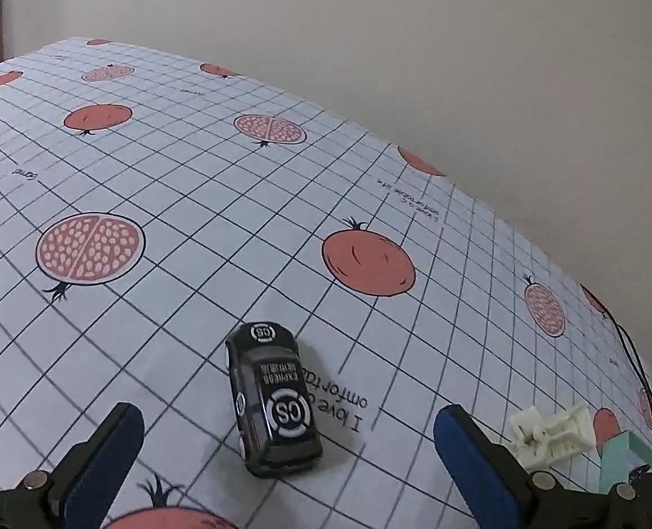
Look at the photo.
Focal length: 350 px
Prompt: How far does the black toy car at <274, 399> lie from the point of view of this shot? Roughly is fine.
Response: ~12 cm.

Prompt: I need to know which is nearer the camera, the tablecloth at <5, 315> or the spot at <450, 294>.
Response: The tablecloth at <5, 315>.

Prompt: Can you tell how far the spot at <213, 326> is from the camera? Roughly is fine.
Response: ~17 cm.

Prompt: Which of the spot at <248, 30> and the spot at <364, 390> is the camera farther from?
Response: The spot at <248, 30>.

